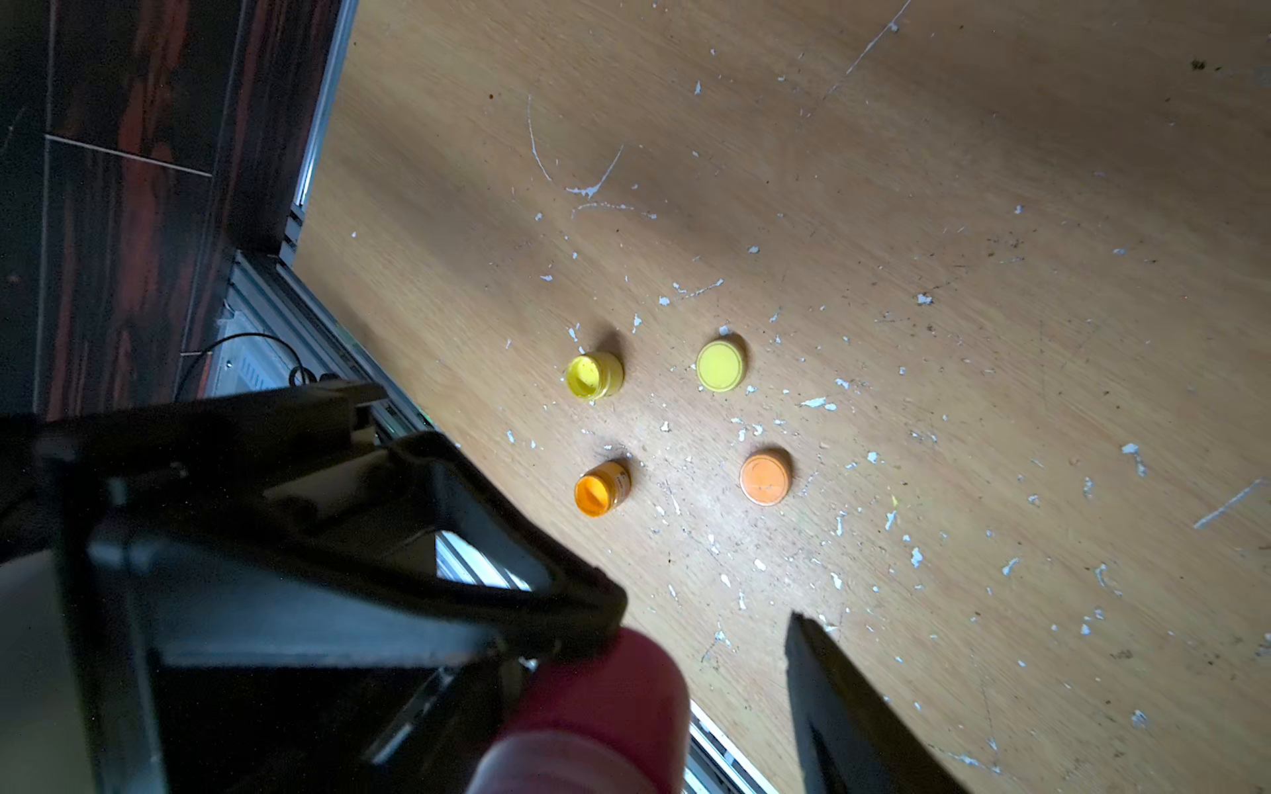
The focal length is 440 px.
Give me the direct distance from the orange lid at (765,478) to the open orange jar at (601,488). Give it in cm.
About 11.6 centimeters

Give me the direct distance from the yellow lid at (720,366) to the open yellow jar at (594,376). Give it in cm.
About 9.2 centimeters

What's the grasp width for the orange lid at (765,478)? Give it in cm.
About 3.4 centimeters

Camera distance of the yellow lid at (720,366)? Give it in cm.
About 29.6 centimeters

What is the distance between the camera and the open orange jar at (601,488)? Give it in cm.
About 32.3 centimeters

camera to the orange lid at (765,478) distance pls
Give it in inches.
About 11.5 inches

